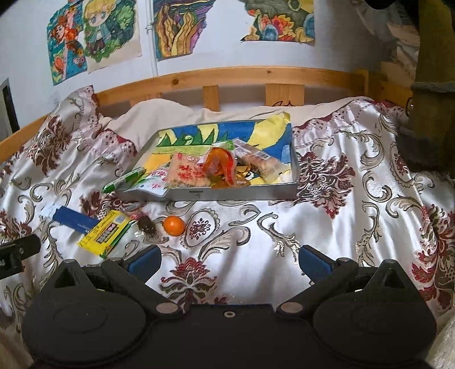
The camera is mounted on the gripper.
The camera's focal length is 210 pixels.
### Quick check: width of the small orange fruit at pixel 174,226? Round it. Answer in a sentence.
Width-wise, the small orange fruit at pixel 174,226 comes in at 3 centimeters.

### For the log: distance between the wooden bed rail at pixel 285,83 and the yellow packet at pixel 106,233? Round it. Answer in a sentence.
The vector from the wooden bed rail at pixel 285,83 to the yellow packet at pixel 106,233 has a length of 59 centimeters.

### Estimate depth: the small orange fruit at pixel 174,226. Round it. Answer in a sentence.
The small orange fruit at pixel 174,226 has a depth from the camera of 32 centimeters.

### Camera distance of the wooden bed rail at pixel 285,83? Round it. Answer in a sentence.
Measured from the camera, the wooden bed rail at pixel 285,83 is 55 centimeters away.

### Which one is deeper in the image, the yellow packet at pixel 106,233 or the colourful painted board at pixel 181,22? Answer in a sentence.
Depth comparison of the colourful painted board at pixel 181,22 and the yellow packet at pixel 106,233: the farther is the colourful painted board.

